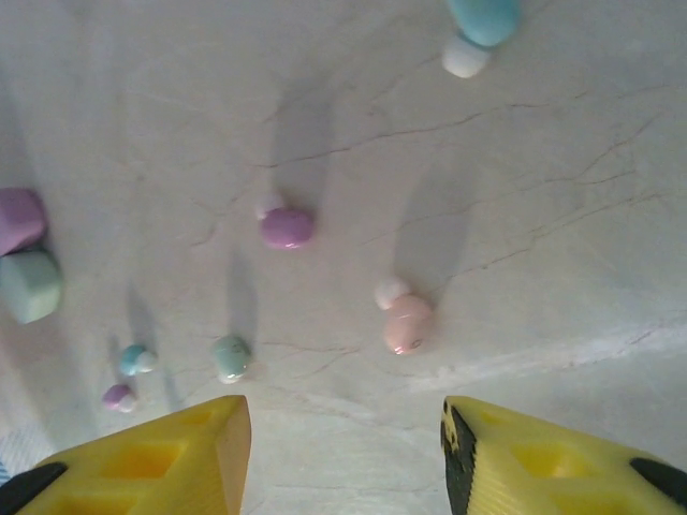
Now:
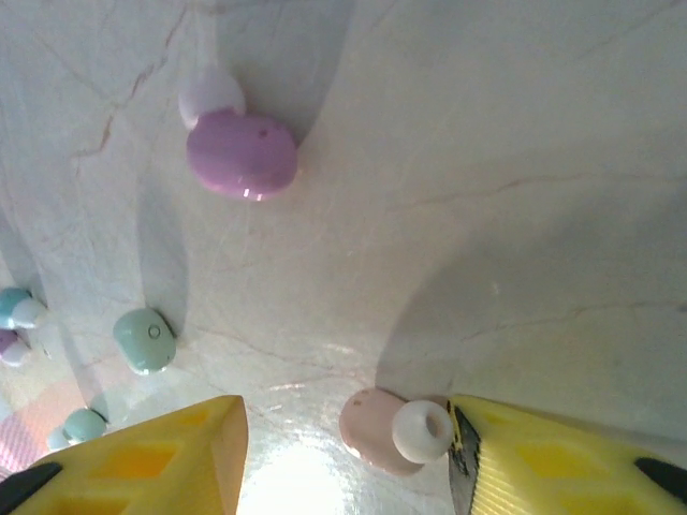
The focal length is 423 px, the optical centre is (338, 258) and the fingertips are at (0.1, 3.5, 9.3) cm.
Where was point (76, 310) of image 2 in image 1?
[179, 353]
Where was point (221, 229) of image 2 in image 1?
[276, 273]
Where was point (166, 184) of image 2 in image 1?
[245, 253]
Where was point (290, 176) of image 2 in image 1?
[308, 235]
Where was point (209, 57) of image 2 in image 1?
[269, 186]
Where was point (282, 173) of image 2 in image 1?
[305, 233]
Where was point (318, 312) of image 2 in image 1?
[332, 313]
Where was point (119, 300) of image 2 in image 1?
[211, 337]
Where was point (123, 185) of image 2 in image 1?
[220, 258]
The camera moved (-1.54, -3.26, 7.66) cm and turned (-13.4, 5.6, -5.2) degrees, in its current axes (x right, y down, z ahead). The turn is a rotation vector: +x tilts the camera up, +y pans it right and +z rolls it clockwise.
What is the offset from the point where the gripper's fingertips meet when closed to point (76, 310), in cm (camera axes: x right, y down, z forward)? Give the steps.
Match in image 1: (179, 353)
Lens distortion: small
Without the rotation = (179, 353) rotated by (13.4, -5.6, 5.2) degrees = (130, 238)
Parallax in y = 238 - 310 = -72 px
Pixels from centre = 238 - 258 = -20 px
Depth = (focal length * move down - pixels from centre * move ahead) / parallax = (423 * (-3.26) - (-20) * 7.66) / (-72) = (-1378.98 - (-153.2)) / (-72) = -1225.78 / (-72) = 17.0 cm
Right of the camera = (x - centre x) * depth / focal length = (76 - 338) * 17.0 / 423 = -10.5 cm
Down from the camera = (y - centre y) * depth / focal length = (310 - 258) * 17.0 / 423 = 2.1 cm
From the fingertips = (right, down, depth) - fingertips = (-10.5, 2.1, 17.0) - (0.1, 3.5, 9.3) = (-10.6, -1.4, 7.7) cm
Between the fingers? no
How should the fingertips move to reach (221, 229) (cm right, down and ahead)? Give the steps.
Match in image 1: (276, 273)
Lens distortion: small
Without the rotation = (276, 273) rotated by (13.4, -5.6, 5.2) degrees = (235, 164)
Parallax in y = 164 - 229 = -65 px
Pixels from centre = 164 - 258 = -94 px
Depth = (focal length * move down - pixels from centre * move ahead) / parallax = (423 * (-3.26) - (-94) * 7.66) / (-65) = (-1378.98 - (-720.04)) / (-65) = -658.94 / (-65) = 10.1 cm
Right of the camera = (x - centre x) * depth / focal length = (221 - 338) * 10.1 / 423 = -2.8 cm
Down from the camera = (y - centre y) * depth / focal length = (229 - 258) * 10.1 / 423 = -0.7 cm
From the fingertips = (right, down, depth) - fingertips = (-2.8, -0.7, 10.1) - (0.1, 3.5, 9.3) = (-2.9, -4.2, 0.8) cm
Between the fingers? no
